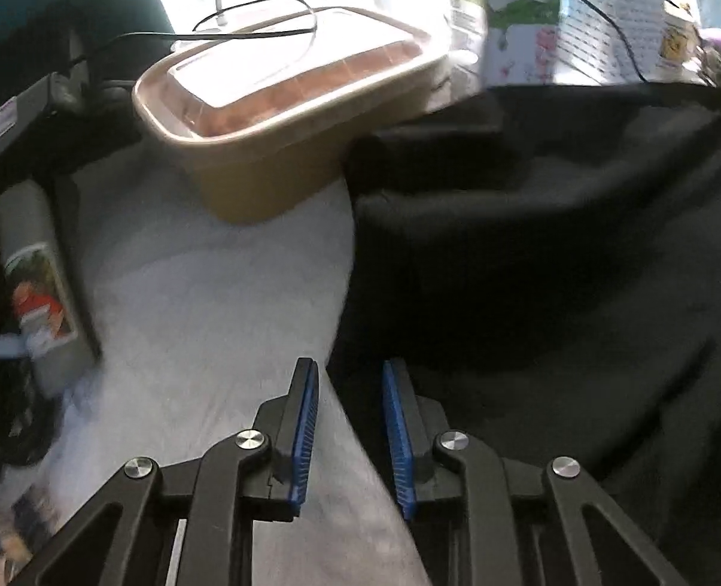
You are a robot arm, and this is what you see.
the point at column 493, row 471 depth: 3 inches
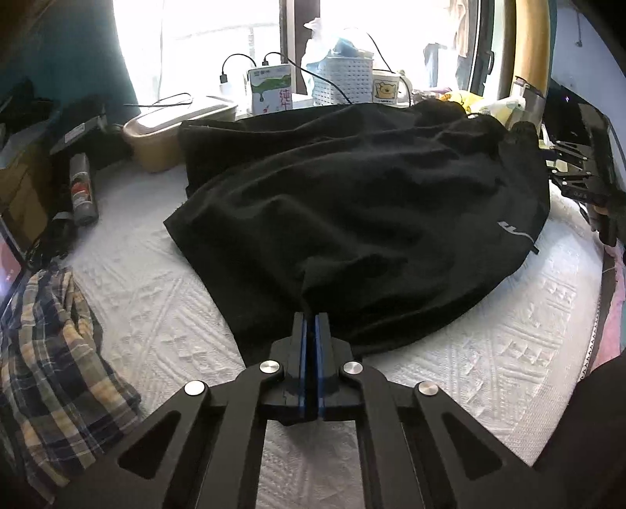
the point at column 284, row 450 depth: 3 inches
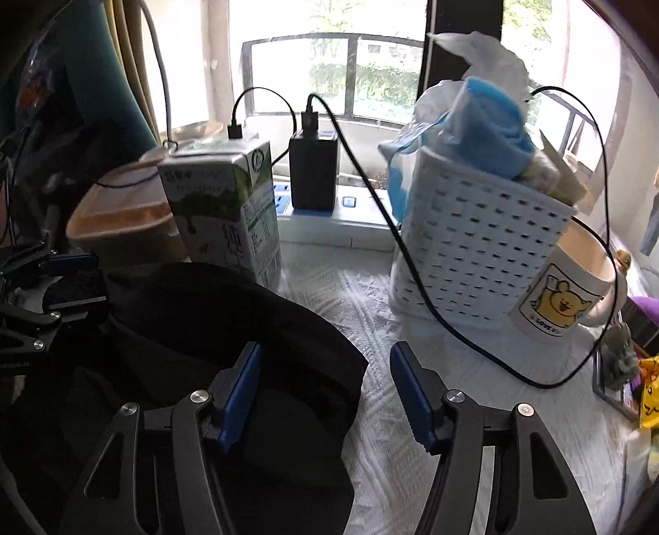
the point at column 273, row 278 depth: 8 inches
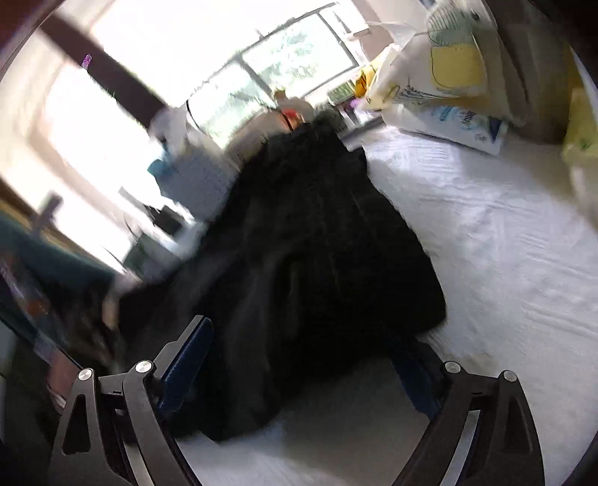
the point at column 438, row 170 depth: 6 inches
